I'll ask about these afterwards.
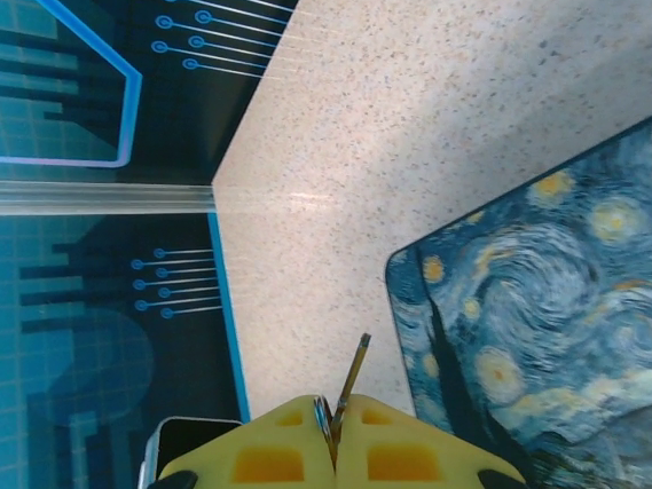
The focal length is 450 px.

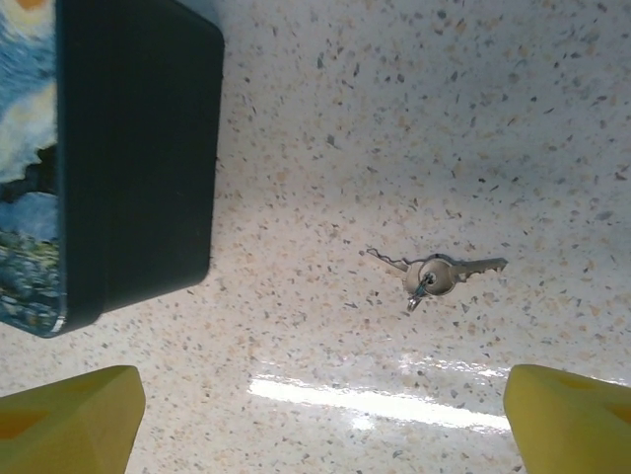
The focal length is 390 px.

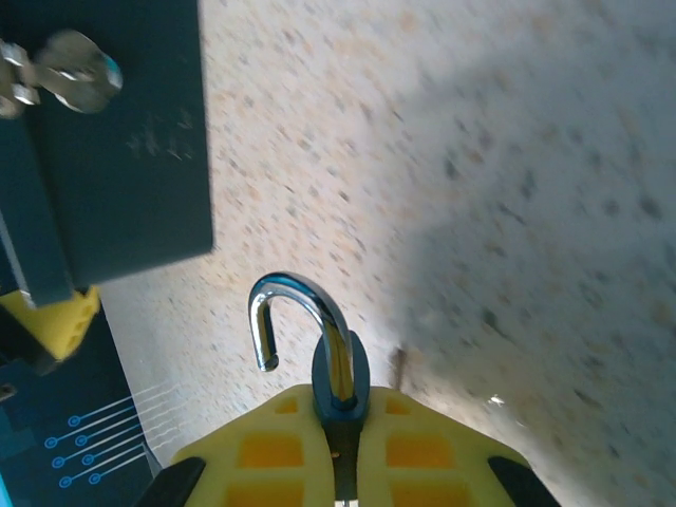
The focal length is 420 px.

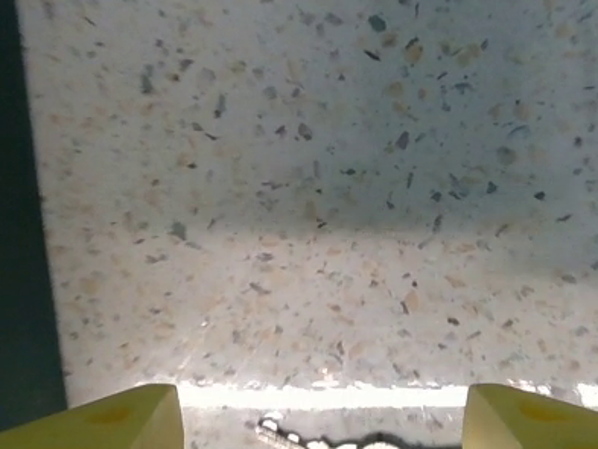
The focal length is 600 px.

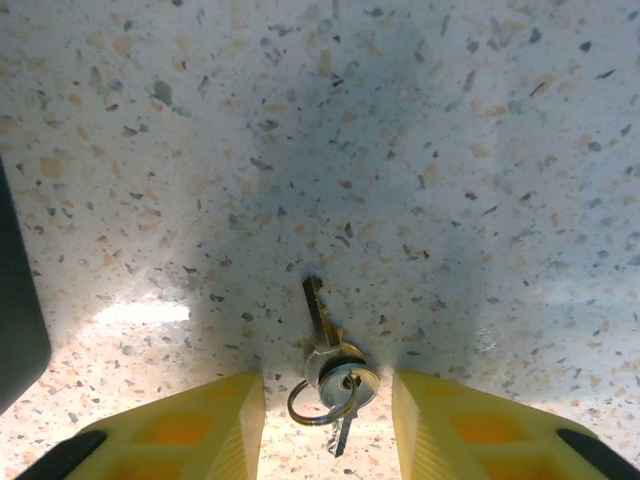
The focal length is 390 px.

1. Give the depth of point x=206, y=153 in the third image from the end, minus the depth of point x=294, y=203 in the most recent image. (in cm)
9.2 centimetres
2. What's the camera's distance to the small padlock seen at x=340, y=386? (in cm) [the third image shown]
approx. 7.9 centimetres
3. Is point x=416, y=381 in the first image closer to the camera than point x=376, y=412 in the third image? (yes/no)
no
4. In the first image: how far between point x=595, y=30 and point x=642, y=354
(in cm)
approx. 16.3 centimetres
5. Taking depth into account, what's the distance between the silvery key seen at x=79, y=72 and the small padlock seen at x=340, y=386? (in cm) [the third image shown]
approx. 12.5 centimetres
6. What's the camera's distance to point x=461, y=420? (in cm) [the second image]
approx. 14.9 centimetres
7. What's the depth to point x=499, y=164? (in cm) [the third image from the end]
approx. 7.3 centimetres
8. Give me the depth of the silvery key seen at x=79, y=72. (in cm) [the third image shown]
approx. 12.7 centimetres
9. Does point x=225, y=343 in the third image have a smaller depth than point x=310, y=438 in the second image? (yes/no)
no
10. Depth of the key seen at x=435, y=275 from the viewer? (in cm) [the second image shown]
approx. 14.7 centimetres
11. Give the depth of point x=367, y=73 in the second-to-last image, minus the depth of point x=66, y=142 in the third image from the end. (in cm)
-2.3 centimetres
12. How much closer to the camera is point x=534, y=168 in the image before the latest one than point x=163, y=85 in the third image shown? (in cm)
3.6 centimetres
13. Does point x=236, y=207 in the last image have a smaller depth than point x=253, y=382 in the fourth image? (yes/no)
yes
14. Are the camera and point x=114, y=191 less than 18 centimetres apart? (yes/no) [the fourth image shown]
yes
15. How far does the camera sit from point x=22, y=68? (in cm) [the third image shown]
approx. 11.8 centimetres
